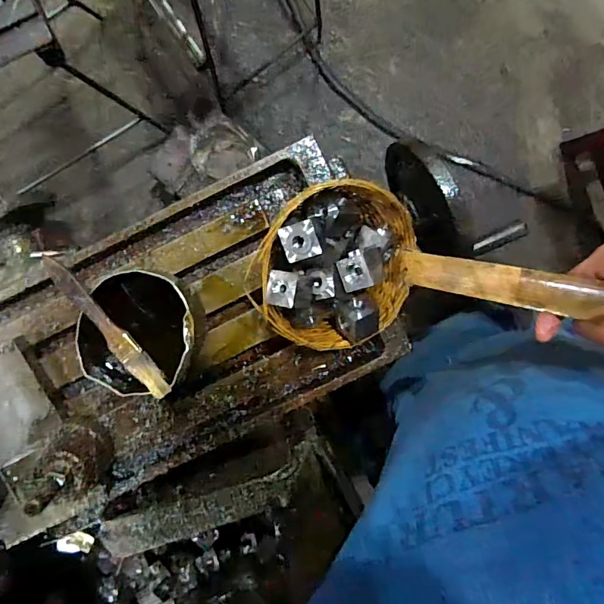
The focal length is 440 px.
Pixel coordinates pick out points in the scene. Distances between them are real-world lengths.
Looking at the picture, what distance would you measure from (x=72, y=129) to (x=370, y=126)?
88.9 centimetres

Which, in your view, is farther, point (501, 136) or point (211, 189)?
point (501, 136)

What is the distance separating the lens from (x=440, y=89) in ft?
4.113

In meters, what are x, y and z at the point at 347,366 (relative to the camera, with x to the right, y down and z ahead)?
(0.047, 0.068, 0.471)

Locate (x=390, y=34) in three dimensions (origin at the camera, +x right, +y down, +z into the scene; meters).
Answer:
(0.245, -0.750, 1.215)

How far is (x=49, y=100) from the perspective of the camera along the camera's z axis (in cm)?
120.6

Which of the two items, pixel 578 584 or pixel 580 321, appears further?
pixel 580 321

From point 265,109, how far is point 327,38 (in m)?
0.263

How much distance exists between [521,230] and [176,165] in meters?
0.878

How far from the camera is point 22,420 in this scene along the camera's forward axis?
416 mm

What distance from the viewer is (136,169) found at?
1.246 m

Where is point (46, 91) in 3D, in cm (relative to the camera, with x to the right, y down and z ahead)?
(-72.5, -59.7, 118.8)

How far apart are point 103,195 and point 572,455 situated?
4.312 ft

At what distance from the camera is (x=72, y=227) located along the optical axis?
1279 mm

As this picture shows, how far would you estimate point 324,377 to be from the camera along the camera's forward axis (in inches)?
18.47

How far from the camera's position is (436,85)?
1.273m

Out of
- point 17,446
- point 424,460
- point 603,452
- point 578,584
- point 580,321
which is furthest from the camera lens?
point 17,446

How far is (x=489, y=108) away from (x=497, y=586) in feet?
4.533

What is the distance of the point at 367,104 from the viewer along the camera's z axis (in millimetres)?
1266

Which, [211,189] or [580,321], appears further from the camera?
[211,189]

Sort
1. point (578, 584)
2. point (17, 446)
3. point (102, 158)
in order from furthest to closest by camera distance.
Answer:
point (102, 158) → point (17, 446) → point (578, 584)

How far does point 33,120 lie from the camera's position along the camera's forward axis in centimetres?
122.2

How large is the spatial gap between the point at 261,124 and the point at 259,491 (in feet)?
3.601
